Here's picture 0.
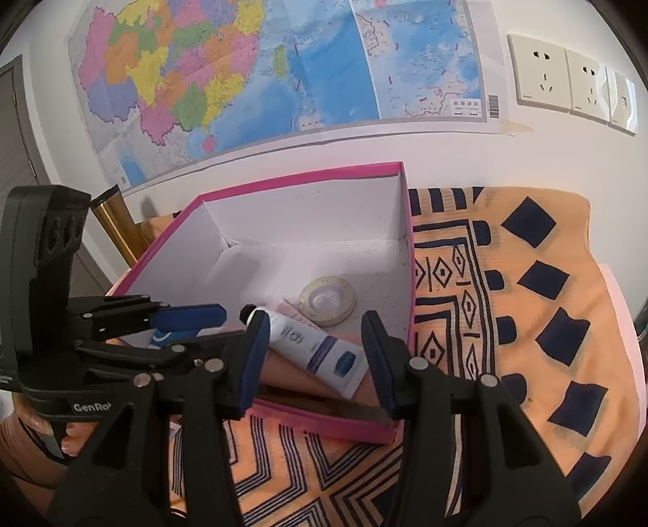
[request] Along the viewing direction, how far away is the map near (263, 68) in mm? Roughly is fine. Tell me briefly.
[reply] I'd say 254 millimetres.
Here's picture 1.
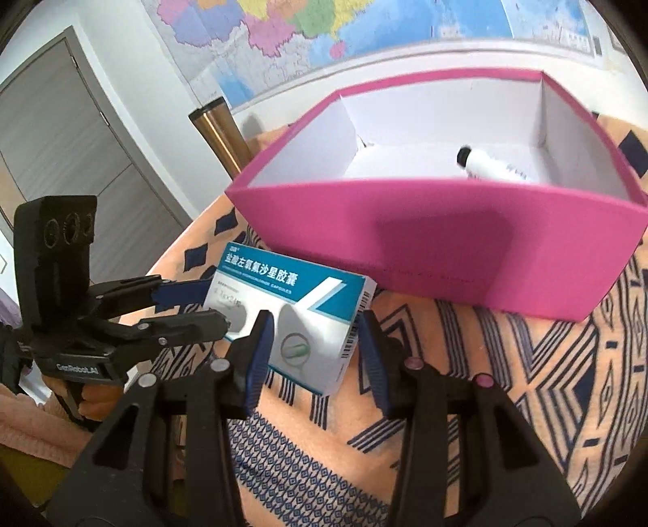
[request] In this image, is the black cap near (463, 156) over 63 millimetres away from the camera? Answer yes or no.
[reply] yes
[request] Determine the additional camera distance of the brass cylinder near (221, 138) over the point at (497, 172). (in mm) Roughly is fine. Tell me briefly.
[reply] The brass cylinder near (221, 138) is farther by 318 millimetres.
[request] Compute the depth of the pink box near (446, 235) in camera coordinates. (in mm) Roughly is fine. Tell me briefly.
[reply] Roughly 115 millimetres from the viewpoint.
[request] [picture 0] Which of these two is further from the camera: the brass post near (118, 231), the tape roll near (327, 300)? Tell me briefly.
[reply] The farther one is the brass post.
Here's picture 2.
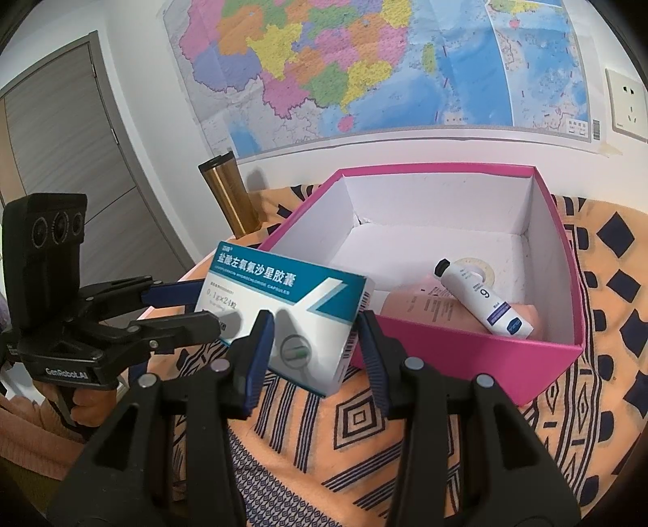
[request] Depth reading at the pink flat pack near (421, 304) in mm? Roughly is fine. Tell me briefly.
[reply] 195 millimetres, roughly.
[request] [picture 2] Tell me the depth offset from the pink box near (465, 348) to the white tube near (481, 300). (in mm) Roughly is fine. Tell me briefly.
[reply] 38 millimetres behind.
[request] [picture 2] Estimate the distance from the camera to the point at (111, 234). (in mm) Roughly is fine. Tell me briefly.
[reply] I'd estimate 1029 millimetres.
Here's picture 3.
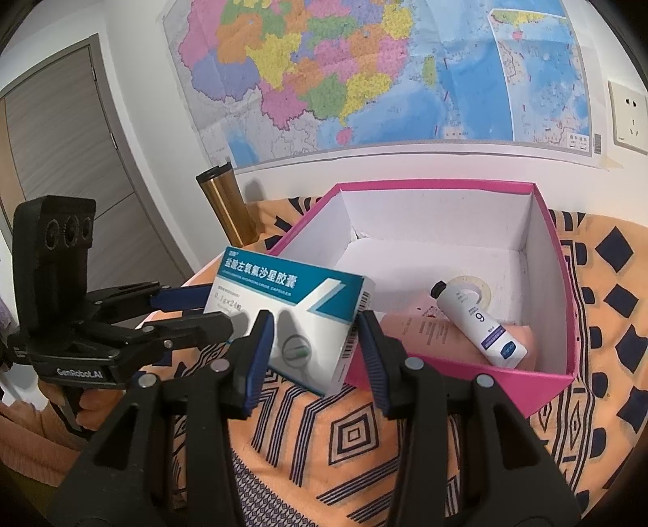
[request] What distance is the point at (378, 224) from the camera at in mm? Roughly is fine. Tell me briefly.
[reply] 382 millimetres from the camera.
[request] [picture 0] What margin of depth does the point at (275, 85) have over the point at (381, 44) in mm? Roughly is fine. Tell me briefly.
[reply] Just about 72 millimetres.
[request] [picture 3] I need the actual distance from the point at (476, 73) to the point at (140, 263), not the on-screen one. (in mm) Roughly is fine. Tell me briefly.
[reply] Around 1584 millimetres, point to point.
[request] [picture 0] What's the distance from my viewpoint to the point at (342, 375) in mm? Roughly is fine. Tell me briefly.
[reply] Somewhere near 142 millimetres.
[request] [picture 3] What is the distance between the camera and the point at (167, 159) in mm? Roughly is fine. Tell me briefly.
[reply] That's 903 millimetres.
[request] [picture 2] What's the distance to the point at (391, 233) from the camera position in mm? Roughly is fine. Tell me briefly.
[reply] 373 millimetres or so.
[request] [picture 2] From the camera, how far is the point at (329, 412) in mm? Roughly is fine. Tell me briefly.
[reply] Looks like 197 millimetres.
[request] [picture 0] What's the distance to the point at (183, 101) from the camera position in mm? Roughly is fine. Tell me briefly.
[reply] About 316 millimetres.
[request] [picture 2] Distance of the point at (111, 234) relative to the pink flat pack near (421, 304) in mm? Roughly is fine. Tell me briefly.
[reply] approx 1468 millimetres
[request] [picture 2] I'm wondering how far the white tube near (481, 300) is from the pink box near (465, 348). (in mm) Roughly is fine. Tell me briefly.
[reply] The distance is about 59 millimetres.
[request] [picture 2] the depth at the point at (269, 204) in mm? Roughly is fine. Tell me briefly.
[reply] 592 millimetres.
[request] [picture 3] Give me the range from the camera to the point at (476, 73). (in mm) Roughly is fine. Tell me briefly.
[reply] It's about 203 millimetres away.
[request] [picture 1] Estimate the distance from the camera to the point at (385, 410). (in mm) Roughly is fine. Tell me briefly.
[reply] Roughly 66 millimetres from the viewpoint.
